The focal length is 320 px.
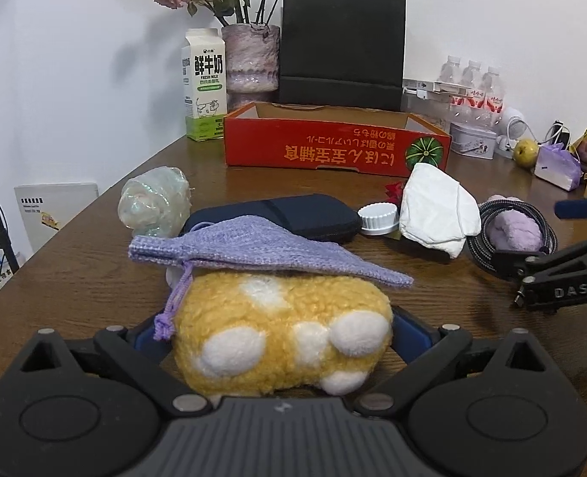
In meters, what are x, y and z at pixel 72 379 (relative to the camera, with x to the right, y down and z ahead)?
(-0.051, 0.033, 0.056)

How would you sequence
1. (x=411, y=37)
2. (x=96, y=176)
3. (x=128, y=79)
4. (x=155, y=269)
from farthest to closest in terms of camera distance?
(x=96, y=176) > (x=128, y=79) > (x=411, y=37) > (x=155, y=269)

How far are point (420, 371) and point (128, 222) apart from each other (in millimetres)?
244

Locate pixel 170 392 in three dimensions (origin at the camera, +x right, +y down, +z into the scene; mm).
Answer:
(-28, 35, 63)

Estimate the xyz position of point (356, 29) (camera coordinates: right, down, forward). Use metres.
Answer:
(0.129, -0.419, 0.535)

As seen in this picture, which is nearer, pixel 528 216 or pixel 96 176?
pixel 528 216

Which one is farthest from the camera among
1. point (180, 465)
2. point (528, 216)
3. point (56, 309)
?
point (528, 216)

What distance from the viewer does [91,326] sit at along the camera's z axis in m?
0.172

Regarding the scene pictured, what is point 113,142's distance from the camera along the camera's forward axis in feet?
2.532

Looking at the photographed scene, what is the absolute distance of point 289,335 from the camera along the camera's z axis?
11.4cm

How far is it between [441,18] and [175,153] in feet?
2.299

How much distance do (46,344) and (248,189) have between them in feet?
1.064

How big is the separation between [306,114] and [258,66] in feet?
0.458

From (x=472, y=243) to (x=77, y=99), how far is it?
98.6 cm

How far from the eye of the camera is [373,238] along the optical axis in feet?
0.916

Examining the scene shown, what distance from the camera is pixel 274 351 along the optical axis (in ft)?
0.366

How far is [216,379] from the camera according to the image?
108 millimetres

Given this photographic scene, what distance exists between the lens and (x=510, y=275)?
199 millimetres

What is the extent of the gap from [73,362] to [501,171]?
696mm

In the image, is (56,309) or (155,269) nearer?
(56,309)

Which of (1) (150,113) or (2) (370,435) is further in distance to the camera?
(1) (150,113)

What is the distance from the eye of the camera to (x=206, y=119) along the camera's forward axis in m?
0.588

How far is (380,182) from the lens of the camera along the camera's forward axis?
16.49 inches
